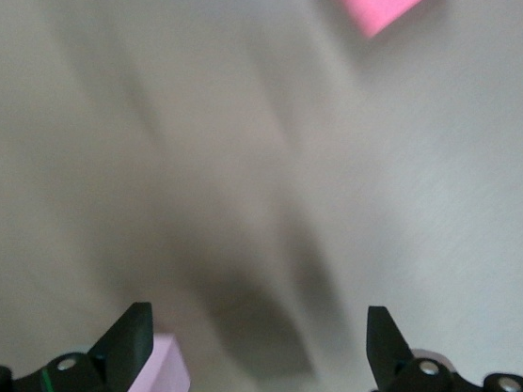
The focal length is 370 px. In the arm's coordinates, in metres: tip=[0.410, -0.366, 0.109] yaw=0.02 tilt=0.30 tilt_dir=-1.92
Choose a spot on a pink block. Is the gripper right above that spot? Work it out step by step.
Pink block: at (159, 376)
Spot straight below the gripper: (286, 211)
Gap right in the image ≈ -0.104 m
Gap up in the image ≈ -0.137 m
Image right, in the arm's axes = (cos(yaw), sin(yaw)) = (cos(0.02), sin(0.02)) = (1.000, 0.020)
Image up, in the arm's axes = (-sin(yaw), cos(yaw)) = (-0.020, 1.000)
Move = gap right × image right + gap up × image up = -0.104 × (1.000, 0.020) + (-0.137) × (-0.020, 1.000) = (-0.101, -0.139) m
Target = tip + move = (0.410, -0.366) + (-0.101, -0.139) = (0.309, -0.505) m
Distance to move = √((-0.101)² + (-0.139)²) = 0.172 m
Lined up (within 0.02 m)? 0.172 ≥ 0.02, so no
